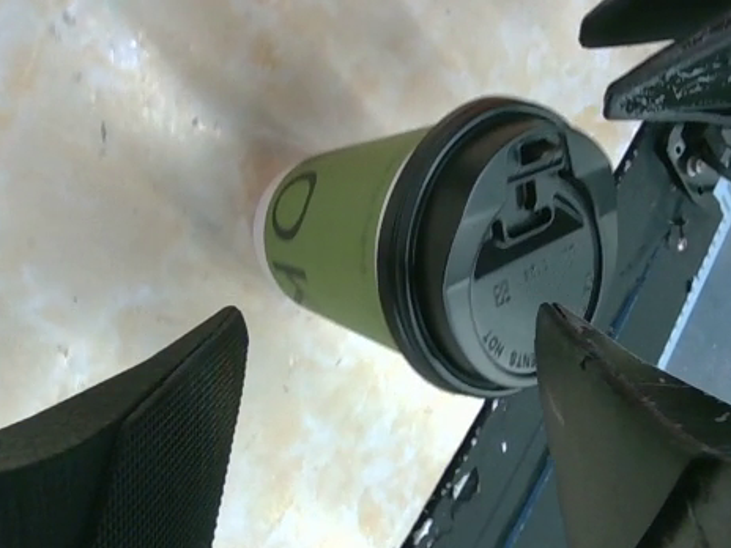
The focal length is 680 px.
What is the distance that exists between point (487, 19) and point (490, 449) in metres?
0.227

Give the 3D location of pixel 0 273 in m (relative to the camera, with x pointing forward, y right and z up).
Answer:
(0.223, -0.117, 0.001)

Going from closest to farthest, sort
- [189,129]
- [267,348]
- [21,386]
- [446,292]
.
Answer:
[446,292], [21,386], [189,129], [267,348]

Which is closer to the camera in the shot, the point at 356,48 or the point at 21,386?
the point at 21,386

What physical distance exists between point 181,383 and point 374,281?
88 mm

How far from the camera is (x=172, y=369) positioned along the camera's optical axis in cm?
10.7

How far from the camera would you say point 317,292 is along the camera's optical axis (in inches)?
8.96

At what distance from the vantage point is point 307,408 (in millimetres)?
300

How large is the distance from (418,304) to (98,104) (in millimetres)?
136

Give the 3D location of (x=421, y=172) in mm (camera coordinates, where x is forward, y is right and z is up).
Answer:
(181, 15, 27)

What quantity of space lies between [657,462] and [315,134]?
229 millimetres

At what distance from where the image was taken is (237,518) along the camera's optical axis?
28.5 centimetres

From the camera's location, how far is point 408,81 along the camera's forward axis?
31.4cm

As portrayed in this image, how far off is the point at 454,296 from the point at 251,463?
148mm

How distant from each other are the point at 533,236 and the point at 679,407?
0.107 metres

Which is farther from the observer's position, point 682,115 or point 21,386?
point 21,386

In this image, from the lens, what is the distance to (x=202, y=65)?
25.5 centimetres

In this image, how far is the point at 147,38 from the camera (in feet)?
0.794

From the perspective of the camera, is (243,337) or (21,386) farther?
(21,386)

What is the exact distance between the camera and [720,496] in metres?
0.066

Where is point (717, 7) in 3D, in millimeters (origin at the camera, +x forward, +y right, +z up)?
(205, 111, 84)

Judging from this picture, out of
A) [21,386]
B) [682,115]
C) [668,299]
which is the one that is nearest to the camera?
[682,115]

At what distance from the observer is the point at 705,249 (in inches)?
18.98
